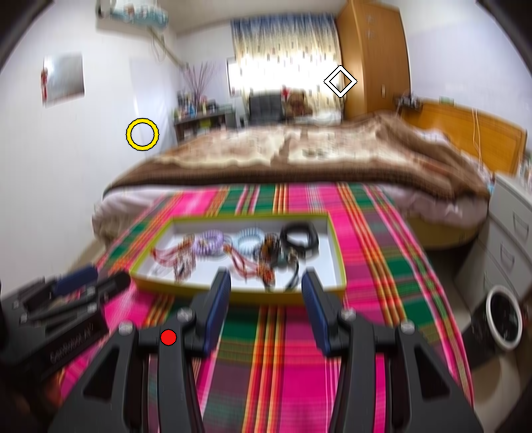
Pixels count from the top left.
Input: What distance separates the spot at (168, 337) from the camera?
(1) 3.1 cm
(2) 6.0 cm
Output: (2) 6.0 cm
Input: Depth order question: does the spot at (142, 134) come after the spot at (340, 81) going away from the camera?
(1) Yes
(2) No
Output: (2) No
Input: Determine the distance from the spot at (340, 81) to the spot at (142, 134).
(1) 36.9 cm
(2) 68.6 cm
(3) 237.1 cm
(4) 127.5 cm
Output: (3) 237.1 cm
